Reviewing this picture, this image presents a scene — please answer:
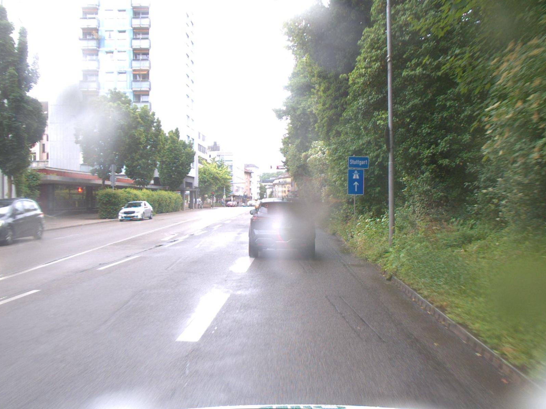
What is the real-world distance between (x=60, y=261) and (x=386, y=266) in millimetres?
7744

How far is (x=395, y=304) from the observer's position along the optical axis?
27.3 ft

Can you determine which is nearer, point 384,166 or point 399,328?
point 399,328

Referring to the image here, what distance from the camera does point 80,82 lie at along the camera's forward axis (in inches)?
3035

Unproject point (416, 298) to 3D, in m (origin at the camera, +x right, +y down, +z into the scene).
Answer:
(2.36, 1.47, 9.05)

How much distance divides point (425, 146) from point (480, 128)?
1327mm

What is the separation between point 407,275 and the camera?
10.2 metres

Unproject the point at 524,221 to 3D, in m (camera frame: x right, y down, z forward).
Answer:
(4.15, 0.26, 9.09)

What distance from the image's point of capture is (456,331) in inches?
267

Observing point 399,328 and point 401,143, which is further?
point 401,143

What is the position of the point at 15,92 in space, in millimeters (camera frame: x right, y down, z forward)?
(-11983, -4954, 25641)

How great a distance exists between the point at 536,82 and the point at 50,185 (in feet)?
139

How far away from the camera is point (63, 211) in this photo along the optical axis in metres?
46.5

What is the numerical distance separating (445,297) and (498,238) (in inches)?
142

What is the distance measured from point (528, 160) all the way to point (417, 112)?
5.26 m

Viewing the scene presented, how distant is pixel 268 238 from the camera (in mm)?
14035

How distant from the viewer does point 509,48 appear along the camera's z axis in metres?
7.71

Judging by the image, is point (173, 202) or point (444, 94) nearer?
point (444, 94)

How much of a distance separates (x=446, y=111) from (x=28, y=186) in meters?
31.4

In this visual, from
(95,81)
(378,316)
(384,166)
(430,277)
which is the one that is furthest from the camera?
(95,81)

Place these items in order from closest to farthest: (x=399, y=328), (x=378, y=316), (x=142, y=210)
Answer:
(x=399, y=328) < (x=378, y=316) < (x=142, y=210)

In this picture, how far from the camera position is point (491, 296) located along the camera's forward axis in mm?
7039

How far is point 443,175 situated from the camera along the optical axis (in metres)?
14.2
